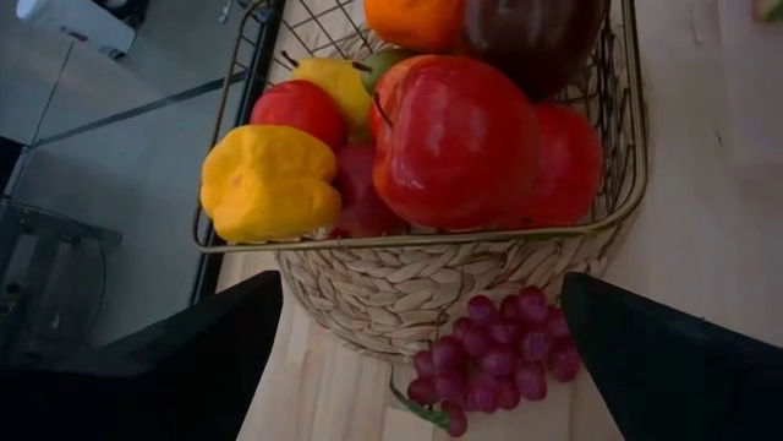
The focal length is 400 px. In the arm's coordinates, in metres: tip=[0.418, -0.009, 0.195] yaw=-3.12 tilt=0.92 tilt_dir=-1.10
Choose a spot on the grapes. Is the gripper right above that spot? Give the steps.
Grapes: at (496, 361)
Where the gripper would land: (544, 354)
Offset right in the picture: about -0.026 m
Offset up in the picture: about -0.002 m
Picture right, in the arm's axes = (cos(yaw), sin(yaw)) = (cos(-3.12), sin(-3.12)) = (-1.000, -0.022)
Picture up, in the arm's axes = (-sin(yaw), cos(yaw)) = (0.022, -1.000)
Move = offset right * picture right + offset up * picture up = -0.026 * (-1.000, -0.022) + (-0.002) * (0.022, -1.000) = (0.026, 0.003) m
Goal = tip + move = (0.418, -0.009) + (0.026, 0.003) = (0.444, -0.006) m
Distance to move = sqrt(0.026^2 + 0.003^2) = 0.026 m
Lined up (within 0.02 m)? 0.026 >= 0.02, so no
